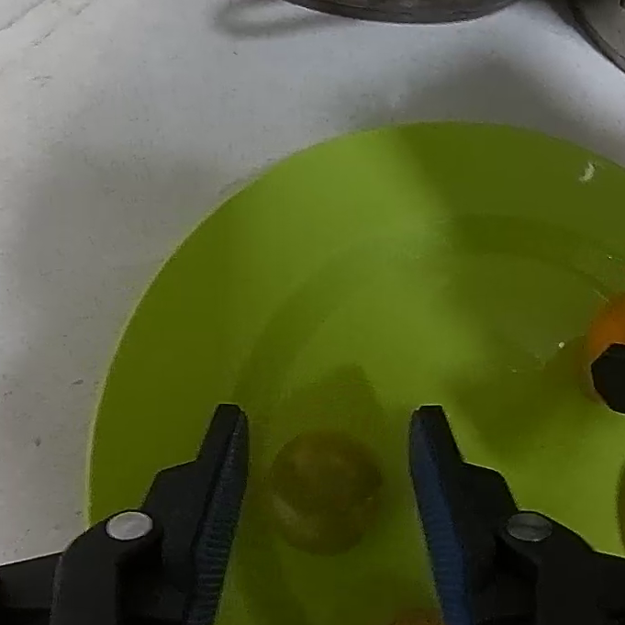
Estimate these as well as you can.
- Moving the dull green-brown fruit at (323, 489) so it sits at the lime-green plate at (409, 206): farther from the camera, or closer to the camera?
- Farther.
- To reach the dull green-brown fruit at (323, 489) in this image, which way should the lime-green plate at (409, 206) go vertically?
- Down.
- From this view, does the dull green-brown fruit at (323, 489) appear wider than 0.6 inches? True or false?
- True.
